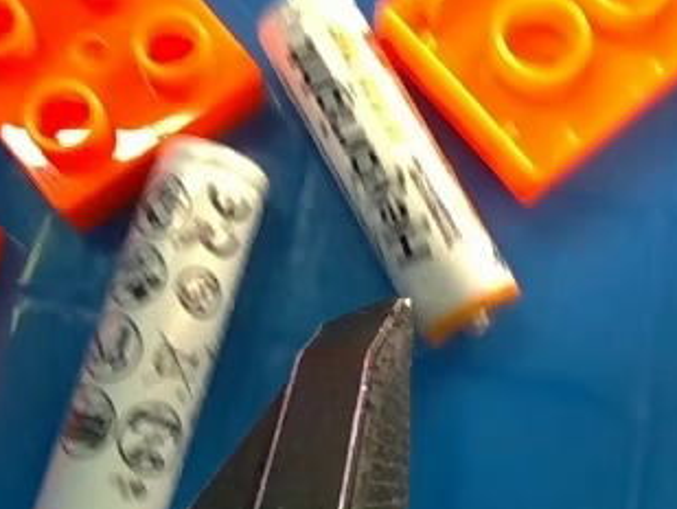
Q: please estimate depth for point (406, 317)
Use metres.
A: Looks like 0.111m.
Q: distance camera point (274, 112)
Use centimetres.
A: Estimated at 12.7cm.
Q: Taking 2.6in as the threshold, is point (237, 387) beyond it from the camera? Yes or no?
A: yes
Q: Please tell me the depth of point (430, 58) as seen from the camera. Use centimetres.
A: 12.0cm, roughly.
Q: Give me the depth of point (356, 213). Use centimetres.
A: Depth: 12.2cm.
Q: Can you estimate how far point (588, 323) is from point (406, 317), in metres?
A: It comes to 0.027m.
